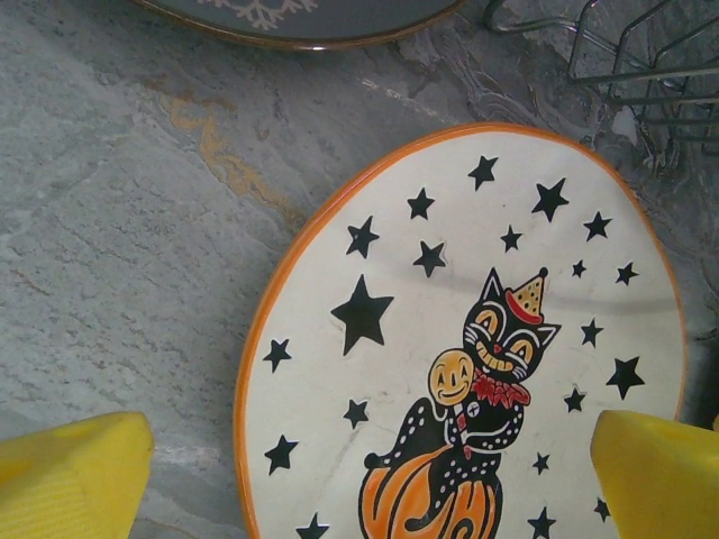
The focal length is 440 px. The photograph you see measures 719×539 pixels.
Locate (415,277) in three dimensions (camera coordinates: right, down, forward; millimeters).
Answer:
(19, 3, 166)

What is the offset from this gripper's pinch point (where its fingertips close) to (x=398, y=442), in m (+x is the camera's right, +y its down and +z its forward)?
(0.011, 0.031, 0.075)

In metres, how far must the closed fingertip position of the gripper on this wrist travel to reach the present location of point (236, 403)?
0.050

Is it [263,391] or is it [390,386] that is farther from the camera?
[390,386]

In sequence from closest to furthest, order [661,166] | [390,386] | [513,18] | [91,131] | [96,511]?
[96,511], [91,131], [390,386], [513,18], [661,166]

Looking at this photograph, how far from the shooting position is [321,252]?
13.7 cm

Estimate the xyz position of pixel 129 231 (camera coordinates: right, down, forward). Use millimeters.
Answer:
(-72, -12, 134)

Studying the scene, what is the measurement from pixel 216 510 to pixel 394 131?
0.152 meters

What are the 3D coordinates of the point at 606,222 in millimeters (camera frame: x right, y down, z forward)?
(110, -22, 200)

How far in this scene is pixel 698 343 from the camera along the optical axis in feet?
0.895

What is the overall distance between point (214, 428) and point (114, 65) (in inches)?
4.66

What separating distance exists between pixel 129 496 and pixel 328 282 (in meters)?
0.078

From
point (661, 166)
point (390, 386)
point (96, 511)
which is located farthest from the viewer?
point (661, 166)

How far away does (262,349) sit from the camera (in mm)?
129

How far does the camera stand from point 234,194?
148mm

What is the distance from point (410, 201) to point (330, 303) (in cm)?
4.6

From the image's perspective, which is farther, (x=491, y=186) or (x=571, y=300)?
(x=571, y=300)

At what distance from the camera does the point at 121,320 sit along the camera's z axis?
134 mm

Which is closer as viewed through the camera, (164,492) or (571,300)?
(164,492)

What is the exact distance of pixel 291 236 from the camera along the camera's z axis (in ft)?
0.515

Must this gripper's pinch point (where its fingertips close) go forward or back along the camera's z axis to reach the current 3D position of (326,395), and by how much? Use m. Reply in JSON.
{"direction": "forward", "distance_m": 0.057}

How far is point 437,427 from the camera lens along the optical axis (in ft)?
0.580

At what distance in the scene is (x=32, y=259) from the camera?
12.4 centimetres

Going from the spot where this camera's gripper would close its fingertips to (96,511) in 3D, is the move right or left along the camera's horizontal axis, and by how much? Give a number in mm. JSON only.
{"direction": "left", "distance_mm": 49}

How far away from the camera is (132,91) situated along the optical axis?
0.133 meters

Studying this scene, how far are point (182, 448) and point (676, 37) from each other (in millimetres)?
326

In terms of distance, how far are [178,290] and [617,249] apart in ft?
0.627
